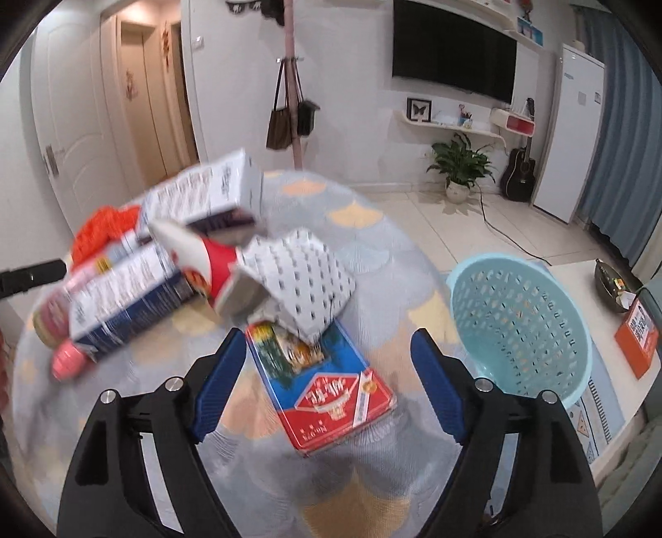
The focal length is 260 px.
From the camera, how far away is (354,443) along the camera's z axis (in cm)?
11.6

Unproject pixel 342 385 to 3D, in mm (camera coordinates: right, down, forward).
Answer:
(7, 64, 130)

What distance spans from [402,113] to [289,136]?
2.646 ft

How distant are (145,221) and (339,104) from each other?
1.614 metres

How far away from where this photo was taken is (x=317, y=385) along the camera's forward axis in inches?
5.19

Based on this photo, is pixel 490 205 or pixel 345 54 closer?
pixel 345 54

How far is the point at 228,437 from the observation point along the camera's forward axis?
11.6 centimetres

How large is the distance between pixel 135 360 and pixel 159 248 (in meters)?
0.097

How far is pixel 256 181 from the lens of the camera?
0.632ft

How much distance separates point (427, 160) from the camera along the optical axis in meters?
1.732

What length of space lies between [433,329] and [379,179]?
1.825m

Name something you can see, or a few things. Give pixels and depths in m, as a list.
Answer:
- blue-and-red box (326,385): 0.132 m
- round table (364,215): 0.267 m
- blue basket (516,323): 0.371 m

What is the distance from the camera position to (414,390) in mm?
137

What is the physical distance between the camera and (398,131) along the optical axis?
5.153 ft

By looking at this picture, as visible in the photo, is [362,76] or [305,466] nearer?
[305,466]

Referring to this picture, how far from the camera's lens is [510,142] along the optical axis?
1.617 m

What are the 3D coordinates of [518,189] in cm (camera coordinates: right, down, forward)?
(176.2, -75.1, 182.3)

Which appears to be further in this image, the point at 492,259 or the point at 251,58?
the point at 251,58
